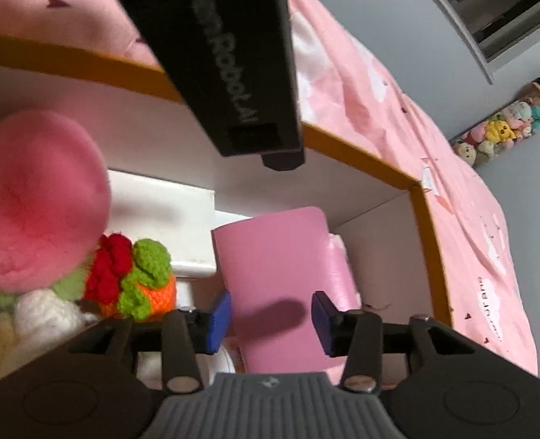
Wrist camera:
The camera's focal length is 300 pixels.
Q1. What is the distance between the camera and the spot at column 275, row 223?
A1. 175mm

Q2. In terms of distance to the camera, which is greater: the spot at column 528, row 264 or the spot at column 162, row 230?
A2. the spot at column 528, row 264

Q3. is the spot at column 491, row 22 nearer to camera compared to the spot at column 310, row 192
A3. no

